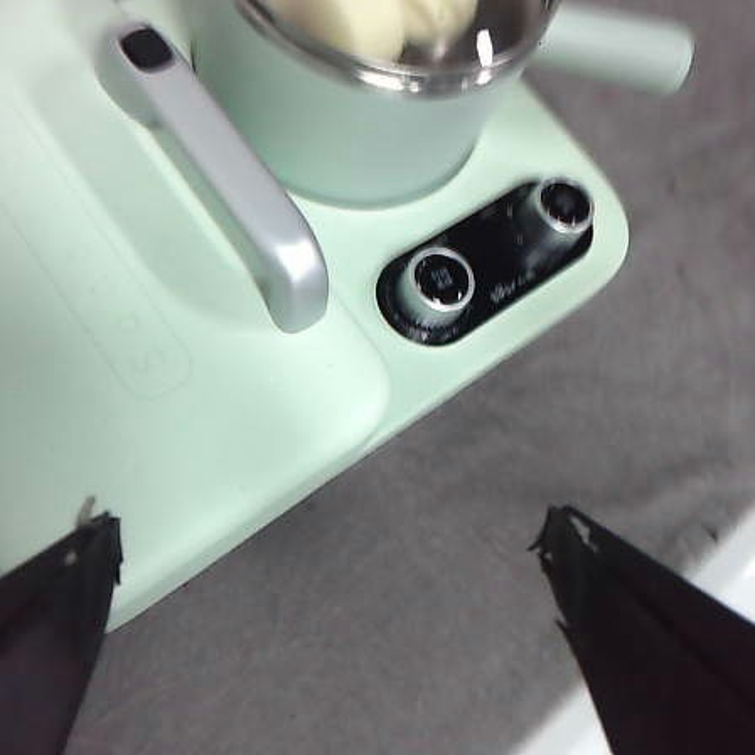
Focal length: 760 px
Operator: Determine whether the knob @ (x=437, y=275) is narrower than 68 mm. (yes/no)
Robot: yes
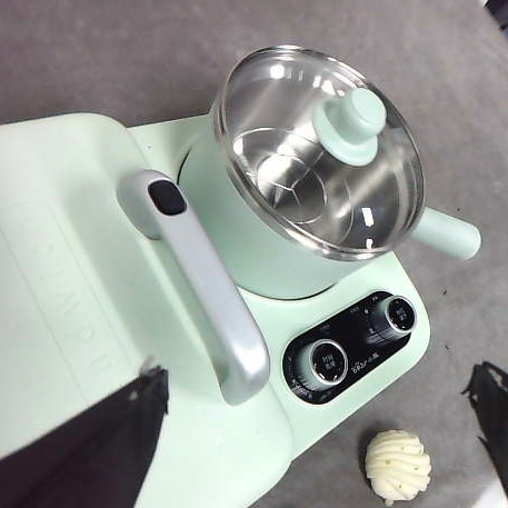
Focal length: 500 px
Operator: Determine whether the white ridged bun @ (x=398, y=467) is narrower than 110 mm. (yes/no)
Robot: yes
